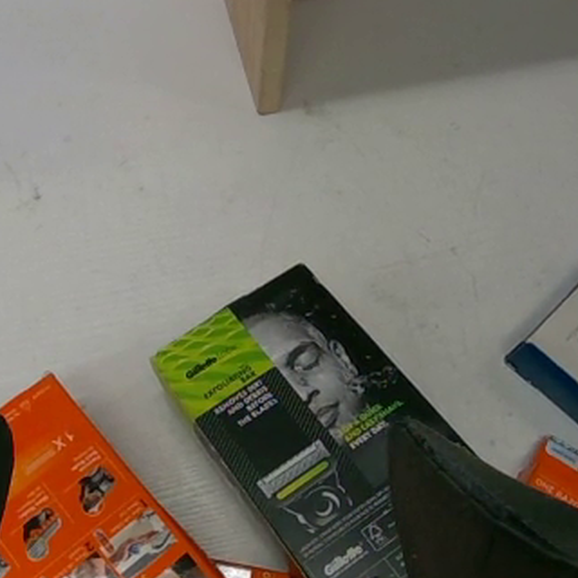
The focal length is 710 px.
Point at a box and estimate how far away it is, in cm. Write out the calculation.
Location: (284, 385)
Opposite edges: (262, 518), (424, 400)
Size in the image = √((424 - 262)² + (518 - 400)²) = 200 px
Physical size ≈ 9.5 cm
Distance from the camera = focal length · physical size / size in the image = 710 · 9.5 / 200 = 33.7 cm
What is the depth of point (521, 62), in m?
0.496
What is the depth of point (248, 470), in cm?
32.9
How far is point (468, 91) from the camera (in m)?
0.487
